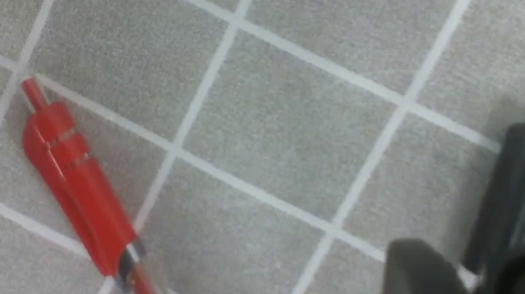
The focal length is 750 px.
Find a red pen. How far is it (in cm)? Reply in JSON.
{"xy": [55, 148], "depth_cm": 20.7}
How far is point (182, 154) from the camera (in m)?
0.210
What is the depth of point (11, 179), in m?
0.219
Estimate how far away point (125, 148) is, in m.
0.212
